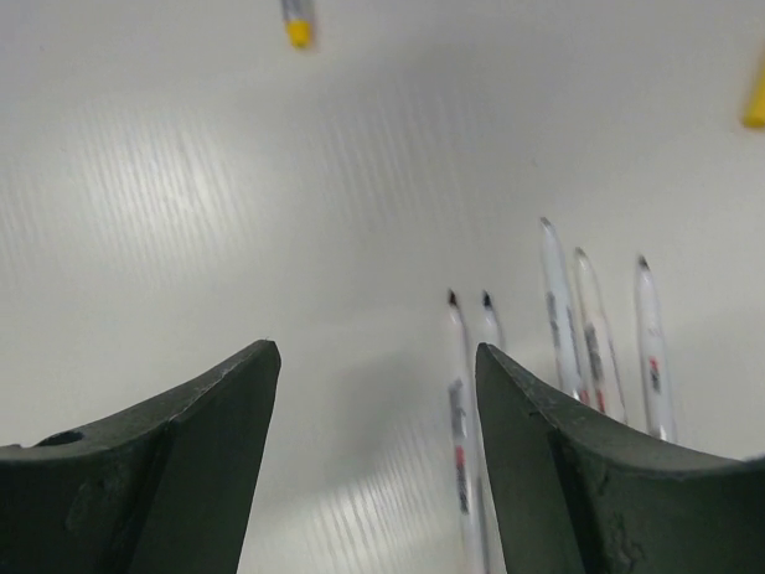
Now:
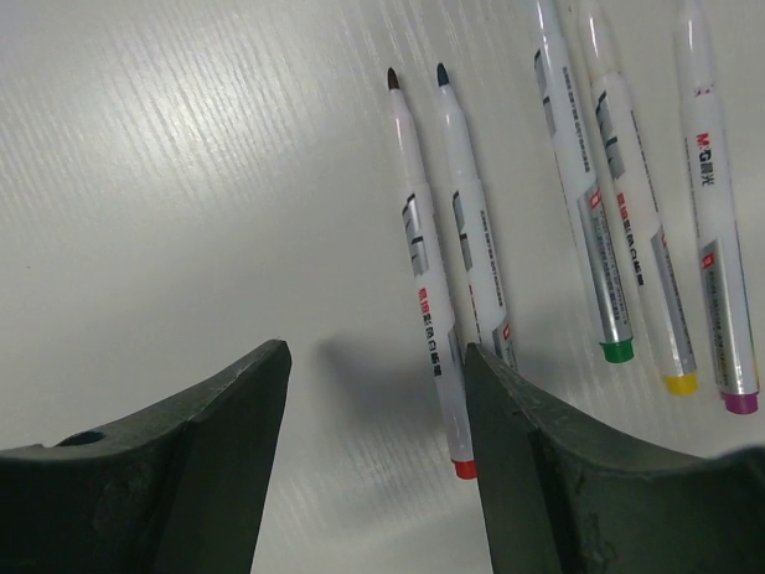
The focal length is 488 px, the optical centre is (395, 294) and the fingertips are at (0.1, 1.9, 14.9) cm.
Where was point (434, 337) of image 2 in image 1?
[464, 482]
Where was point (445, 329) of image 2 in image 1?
[474, 477]
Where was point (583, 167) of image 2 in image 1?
[576, 373]
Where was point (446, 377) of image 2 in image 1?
[471, 513]
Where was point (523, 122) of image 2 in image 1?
[537, 336]
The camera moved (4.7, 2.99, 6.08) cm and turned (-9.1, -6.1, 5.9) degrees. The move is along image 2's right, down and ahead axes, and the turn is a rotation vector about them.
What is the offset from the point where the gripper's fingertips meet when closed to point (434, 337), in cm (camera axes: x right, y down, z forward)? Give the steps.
Same point in image 1: (464, 482)
Lens distortion: small
Without the rotation = (464, 482) rotated by (9.1, 6.1, -5.9) degrees = (528, 390)
Shift in x = 528 - 434 = 94 px
Pixels from centre = 528 - 395 = 133 px
Depth = (focal length * move right - pixels from centre * move ahead) / shift = (488 * 4.7 - 133 * 6.08) / 94 = (2293.6 - 808.64) / 94 = 1484.96 / 94 = 15.8 cm
Right of the camera = (x - centre x) * depth / focal length = (434 - 395) * 15.8 / 488 = 1.3 cm
Down from the camera = (y - centre y) * depth / focal length = (337 - 294) * 15.8 / 488 = 1.4 cm
Offset = (right, down, depth) - fingertips = (1.3, 1.4, 15.8) - (0.1, 1.9, 14.9) = (1.2, -0.5, 0.9) cm
Between the fingers? maybe
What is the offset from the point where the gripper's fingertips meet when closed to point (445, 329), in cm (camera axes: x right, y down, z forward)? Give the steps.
Same point in image 1: (474, 477)
Lens distortion: small
Without the rotation = (474, 477) rotated by (9.1, 6.1, -5.9) degrees = (538, 385)
Shift in x = 538 - 445 = 93 px
Pixels from centre = 538 - 395 = 143 px
Depth = (focal length * move right - pixels from centre * move ahead) / shift = (488 * 4.7 - 143 * 6.08) / 93 = (2293.6 - 869.44) / 93 = 1424.16 / 93 = 15.3 cm
Right of the camera = (x - centre x) * depth / focal length = (445 - 395) * 15.3 / 488 = 1.6 cm
Down from the camera = (y - centre y) * depth / focal length = (329 - 294) * 15.3 / 488 = 1.1 cm
Offset = (right, down, depth) - fingertips = (1.6, 1.1, 15.3) - (0.1, 1.9, 14.9) = (1.5, -0.8, 0.4) cm
Between the fingers? maybe
